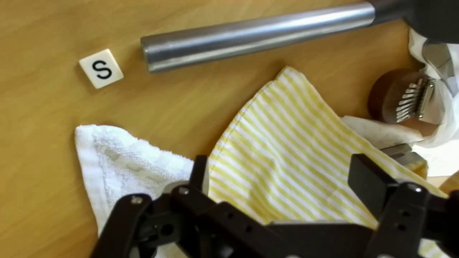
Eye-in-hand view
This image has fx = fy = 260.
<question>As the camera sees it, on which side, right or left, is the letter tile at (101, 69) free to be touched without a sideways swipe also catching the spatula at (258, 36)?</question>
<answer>Left</answer>
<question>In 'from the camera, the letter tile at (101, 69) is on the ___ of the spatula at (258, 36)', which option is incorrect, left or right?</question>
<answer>Right</answer>
